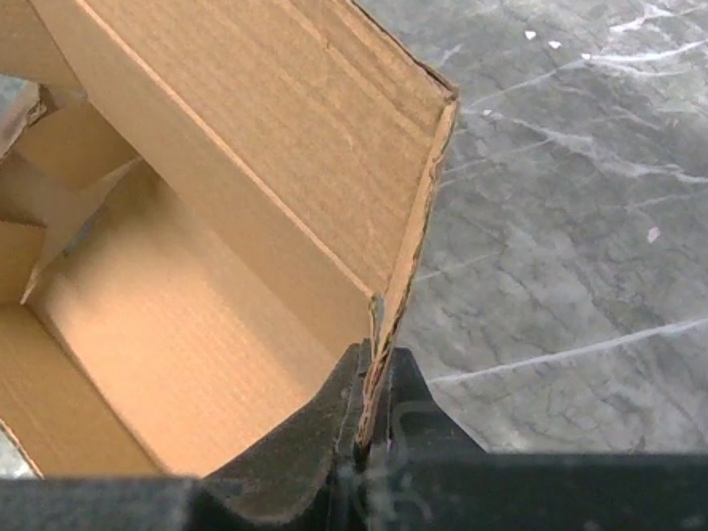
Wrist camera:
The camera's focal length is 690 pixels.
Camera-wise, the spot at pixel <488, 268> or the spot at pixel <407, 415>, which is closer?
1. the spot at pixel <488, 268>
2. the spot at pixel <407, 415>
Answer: 2
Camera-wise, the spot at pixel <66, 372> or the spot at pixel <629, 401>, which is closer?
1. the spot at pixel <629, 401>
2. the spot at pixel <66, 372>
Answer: 1
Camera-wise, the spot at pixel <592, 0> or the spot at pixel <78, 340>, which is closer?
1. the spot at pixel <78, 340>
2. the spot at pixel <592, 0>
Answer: 2
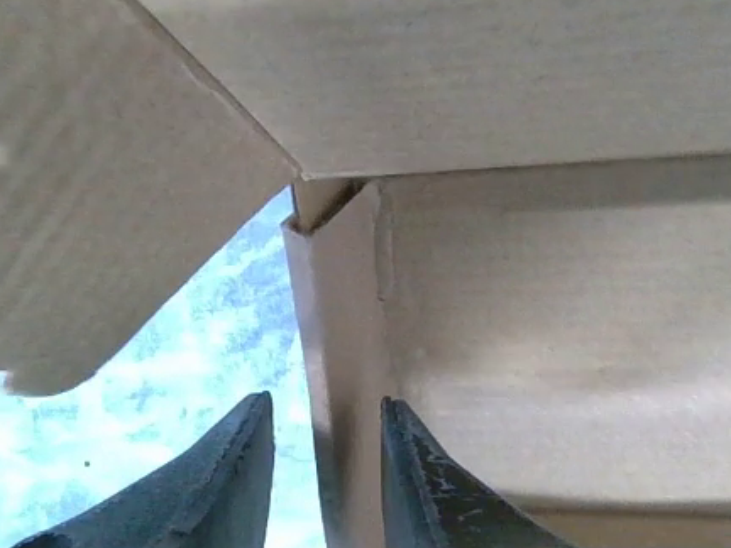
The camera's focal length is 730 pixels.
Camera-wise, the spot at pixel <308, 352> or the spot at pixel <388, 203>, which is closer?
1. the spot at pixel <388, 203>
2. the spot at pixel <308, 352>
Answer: 2
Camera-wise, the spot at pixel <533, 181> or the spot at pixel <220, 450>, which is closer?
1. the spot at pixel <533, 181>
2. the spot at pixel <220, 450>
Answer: 2
